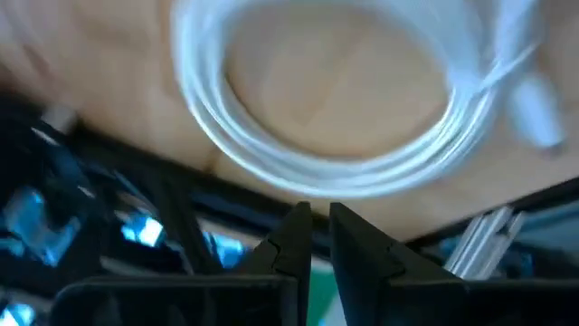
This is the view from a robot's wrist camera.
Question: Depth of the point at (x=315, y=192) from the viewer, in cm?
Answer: 19.7 cm

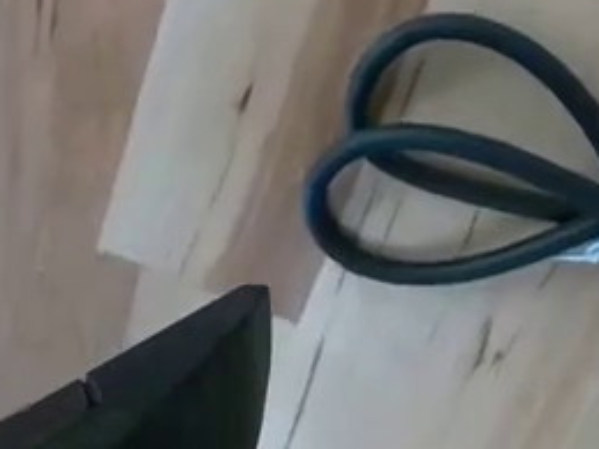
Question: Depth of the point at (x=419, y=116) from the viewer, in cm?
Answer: 14.0 cm

